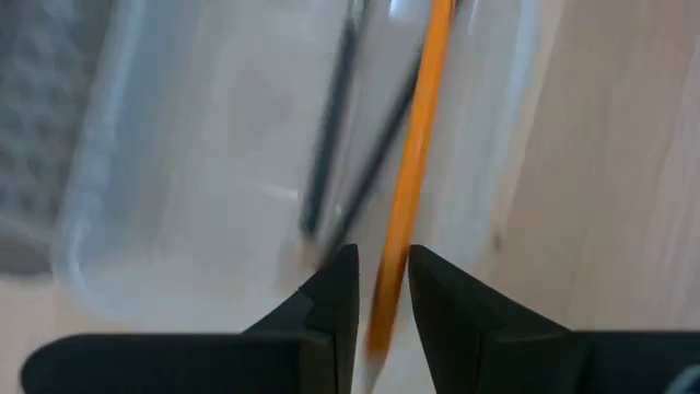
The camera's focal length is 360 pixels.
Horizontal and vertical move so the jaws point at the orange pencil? right by 6 mm, up by 21 mm
